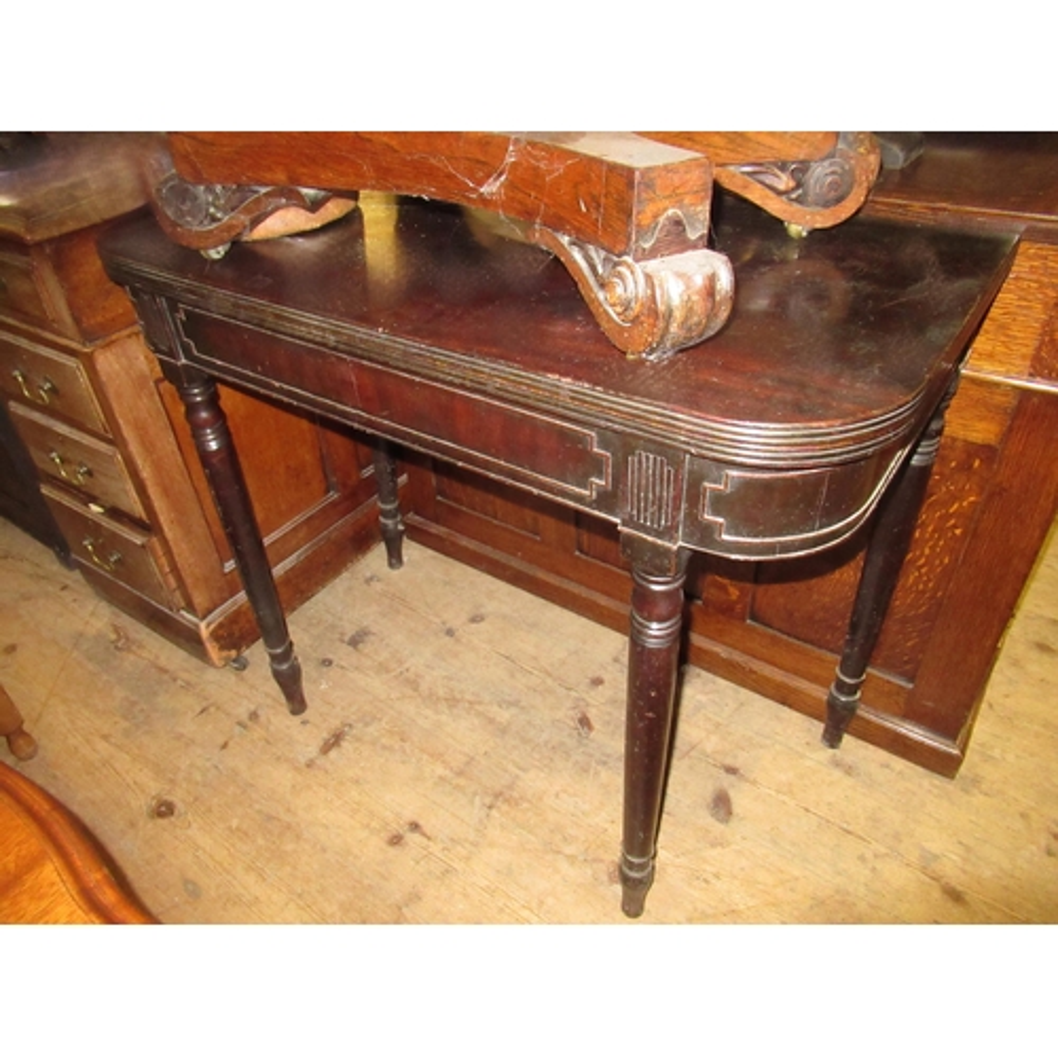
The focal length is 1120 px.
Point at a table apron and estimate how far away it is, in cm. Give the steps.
Position in the image: (546, 447)
Edge pixels: (147, 326), (851, 530)
Apparent span = sqrt((851 - 147)**2 + (530 - 326)**2) = 733 px
Physical span ~ 79.7 cm
Depth = focal length * physical span / apparent span = 1120 * 79.7 / 733 = 121.8 cm
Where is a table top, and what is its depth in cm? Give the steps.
Position in the image: (546, 348)
Edge pixels: (108, 265), (959, 354)
Apparent span = sqrt((959 - 108)**2 + (354 - 265)**2) = 856 px
Physical span ~ 95.8 cm
Depth = focal length * physical span / apparent span = 1120 * 95.8 / 856 = 125.3 cm
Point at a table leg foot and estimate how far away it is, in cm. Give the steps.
Position in the image: (650, 709)
Edge pixels: (633, 917), (659, 549)
Apparent span = sqrt((659 - 633)**2 + (917 - 549)**2) = 369 px
Physical span ~ 44.0 cm
Depth = focal length * physical span / apparent span = 1120 * 44.0 / 369 = 133.6 cm
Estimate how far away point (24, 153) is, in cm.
170.5
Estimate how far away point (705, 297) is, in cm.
112.1
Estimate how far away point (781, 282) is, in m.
1.294
